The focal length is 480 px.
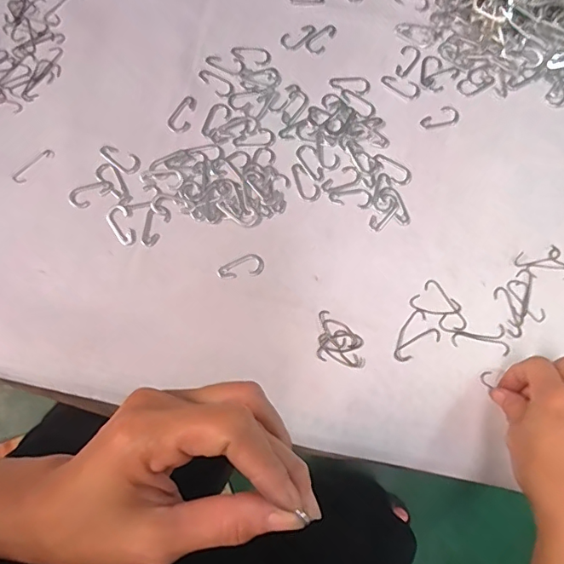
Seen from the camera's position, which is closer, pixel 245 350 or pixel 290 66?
pixel 245 350

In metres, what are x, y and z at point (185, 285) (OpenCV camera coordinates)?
(-0.078, 0.003, 0.385)

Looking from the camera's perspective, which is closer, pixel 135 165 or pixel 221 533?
pixel 221 533

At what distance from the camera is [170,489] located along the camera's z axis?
0.630ft

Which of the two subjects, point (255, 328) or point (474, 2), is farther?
point (474, 2)

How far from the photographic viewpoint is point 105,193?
40.7 centimetres

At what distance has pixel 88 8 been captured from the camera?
1.473 feet

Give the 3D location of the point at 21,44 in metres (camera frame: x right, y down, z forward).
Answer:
(-0.239, -0.218, 0.442)

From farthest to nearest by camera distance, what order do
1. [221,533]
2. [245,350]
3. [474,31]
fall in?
[474,31], [245,350], [221,533]

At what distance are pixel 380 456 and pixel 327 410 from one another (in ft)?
0.17

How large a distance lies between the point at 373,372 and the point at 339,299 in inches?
2.53

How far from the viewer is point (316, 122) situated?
0.43 m

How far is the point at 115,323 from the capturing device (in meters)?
0.38

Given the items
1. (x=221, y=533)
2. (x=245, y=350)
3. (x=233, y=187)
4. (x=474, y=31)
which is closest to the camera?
(x=221, y=533)

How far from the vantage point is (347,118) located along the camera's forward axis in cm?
42.8

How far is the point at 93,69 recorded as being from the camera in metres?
0.43

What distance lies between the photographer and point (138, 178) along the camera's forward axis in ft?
1.34

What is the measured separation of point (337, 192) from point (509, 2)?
241 millimetres

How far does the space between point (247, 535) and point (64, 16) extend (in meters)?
0.48

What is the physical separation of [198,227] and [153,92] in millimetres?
131

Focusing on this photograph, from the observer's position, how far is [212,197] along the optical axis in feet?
1.33

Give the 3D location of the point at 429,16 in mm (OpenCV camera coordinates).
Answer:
(140, -251, 458)

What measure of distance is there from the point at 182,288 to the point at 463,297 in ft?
0.75
